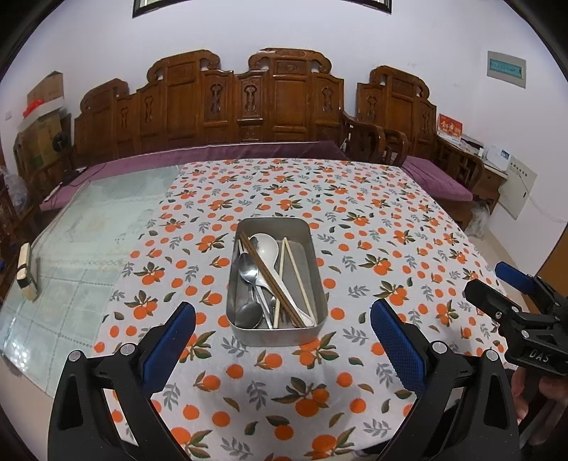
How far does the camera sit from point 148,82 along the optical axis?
0.967 m

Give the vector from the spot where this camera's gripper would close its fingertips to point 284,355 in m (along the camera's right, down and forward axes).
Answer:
(0.001, 0.112, 0.125)

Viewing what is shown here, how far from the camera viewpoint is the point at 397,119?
4.046 ft

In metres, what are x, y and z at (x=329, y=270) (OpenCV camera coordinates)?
(0.078, 0.051, 0.367)

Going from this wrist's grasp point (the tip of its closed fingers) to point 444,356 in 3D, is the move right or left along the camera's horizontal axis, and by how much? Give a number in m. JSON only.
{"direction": "right", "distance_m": 0.062}

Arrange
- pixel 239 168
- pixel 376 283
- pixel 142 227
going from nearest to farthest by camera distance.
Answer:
1. pixel 376 283
2. pixel 142 227
3. pixel 239 168

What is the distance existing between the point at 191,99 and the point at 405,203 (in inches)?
53.04

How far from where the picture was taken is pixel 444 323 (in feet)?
0.914

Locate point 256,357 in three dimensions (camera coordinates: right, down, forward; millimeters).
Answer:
(-34, 149, 251)

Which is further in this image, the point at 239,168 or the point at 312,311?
the point at 239,168

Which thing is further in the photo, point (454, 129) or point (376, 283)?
point (454, 129)

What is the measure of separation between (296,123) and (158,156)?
0.884 meters

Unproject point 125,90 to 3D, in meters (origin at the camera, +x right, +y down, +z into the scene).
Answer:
(-1.131, -1.081, 0.963)

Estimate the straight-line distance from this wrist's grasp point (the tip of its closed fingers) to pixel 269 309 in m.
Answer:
0.187

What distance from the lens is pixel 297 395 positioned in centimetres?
21.4

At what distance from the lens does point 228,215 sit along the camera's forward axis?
1.557 feet

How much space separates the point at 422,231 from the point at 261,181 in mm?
455

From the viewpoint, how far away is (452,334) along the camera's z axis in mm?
262

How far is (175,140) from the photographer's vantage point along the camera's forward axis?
1.197m

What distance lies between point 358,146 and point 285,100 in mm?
556

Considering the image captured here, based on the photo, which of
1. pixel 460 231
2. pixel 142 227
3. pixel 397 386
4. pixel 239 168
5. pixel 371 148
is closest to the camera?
pixel 397 386

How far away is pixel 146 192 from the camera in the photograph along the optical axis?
56.0 centimetres

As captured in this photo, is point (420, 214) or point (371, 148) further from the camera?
point (371, 148)

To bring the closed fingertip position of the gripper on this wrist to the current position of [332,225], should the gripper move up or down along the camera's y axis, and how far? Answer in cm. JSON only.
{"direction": "up", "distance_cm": 6.9}

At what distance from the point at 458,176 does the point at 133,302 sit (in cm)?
173.5

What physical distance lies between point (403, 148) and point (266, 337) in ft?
3.144

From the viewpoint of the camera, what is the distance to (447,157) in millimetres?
1160
